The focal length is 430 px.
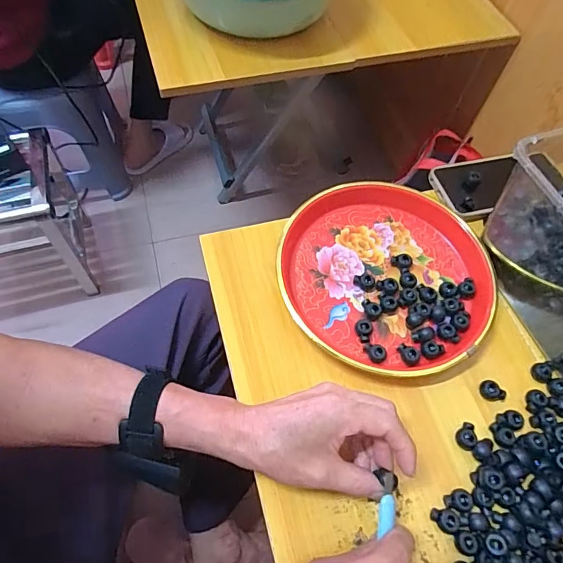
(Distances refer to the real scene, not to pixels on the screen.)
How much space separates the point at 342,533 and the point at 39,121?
857mm

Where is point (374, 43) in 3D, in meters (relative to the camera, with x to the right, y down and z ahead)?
(0.137, -0.354, 0.634)

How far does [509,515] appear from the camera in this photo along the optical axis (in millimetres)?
364

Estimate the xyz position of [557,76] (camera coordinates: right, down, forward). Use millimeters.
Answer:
(412, -310, 655)

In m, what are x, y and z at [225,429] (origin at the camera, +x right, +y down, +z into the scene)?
(-0.044, 0.114, 0.338)

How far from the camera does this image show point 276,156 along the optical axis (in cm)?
102.1

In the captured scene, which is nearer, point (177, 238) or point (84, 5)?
point (84, 5)

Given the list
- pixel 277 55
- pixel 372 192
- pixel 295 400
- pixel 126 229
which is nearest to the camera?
pixel 295 400

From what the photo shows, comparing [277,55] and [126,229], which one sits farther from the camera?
[126,229]

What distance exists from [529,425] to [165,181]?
936 mm

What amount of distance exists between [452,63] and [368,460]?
696 mm

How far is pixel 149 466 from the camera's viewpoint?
0.370 meters

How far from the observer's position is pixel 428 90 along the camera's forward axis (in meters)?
0.818

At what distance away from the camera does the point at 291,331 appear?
1.442 ft

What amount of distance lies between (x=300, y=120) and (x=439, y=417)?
0.722 meters

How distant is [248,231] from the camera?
1.580 feet

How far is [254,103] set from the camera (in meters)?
1.173

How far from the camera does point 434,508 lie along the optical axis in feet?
1.213

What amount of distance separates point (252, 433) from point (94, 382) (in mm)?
131

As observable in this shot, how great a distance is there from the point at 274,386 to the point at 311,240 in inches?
6.50

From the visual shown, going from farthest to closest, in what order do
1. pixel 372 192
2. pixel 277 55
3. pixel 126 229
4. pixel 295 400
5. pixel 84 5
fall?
1. pixel 126 229
2. pixel 84 5
3. pixel 277 55
4. pixel 372 192
5. pixel 295 400

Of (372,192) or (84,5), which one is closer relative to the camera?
(372,192)

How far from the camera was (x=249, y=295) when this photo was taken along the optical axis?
0.461m
